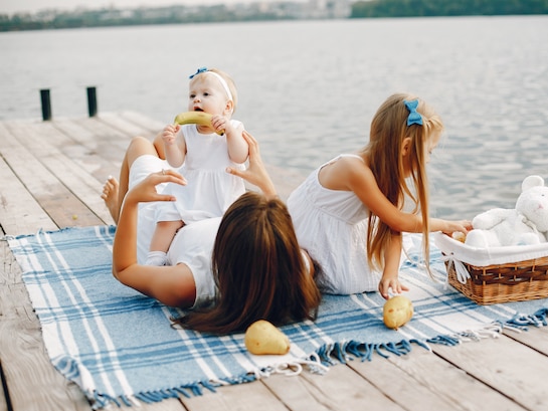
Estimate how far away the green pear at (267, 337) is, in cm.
243.2
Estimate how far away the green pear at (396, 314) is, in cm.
266.8
